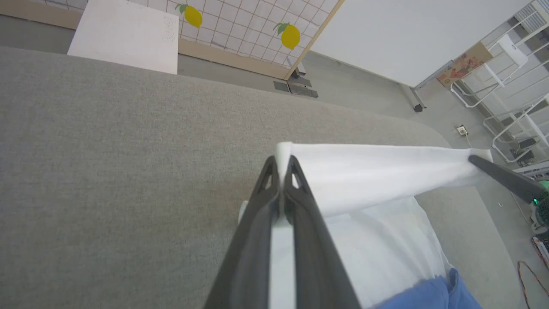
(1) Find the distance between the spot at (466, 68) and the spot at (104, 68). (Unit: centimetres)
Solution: 302.7 cm
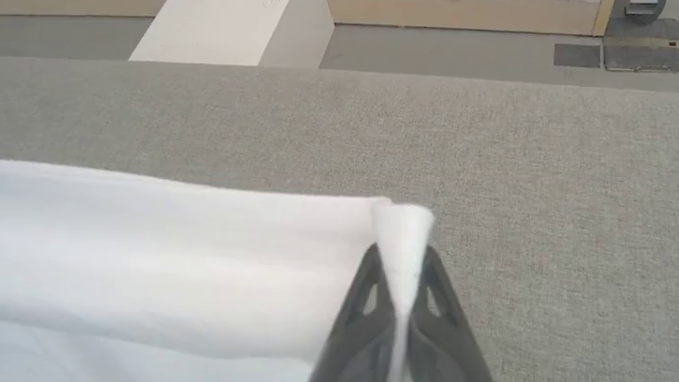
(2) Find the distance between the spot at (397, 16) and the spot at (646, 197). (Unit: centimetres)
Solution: 68.5 cm
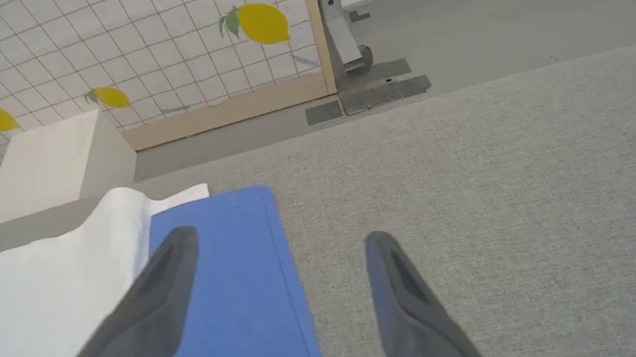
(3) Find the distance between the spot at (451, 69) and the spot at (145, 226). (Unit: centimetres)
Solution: 71.5 cm
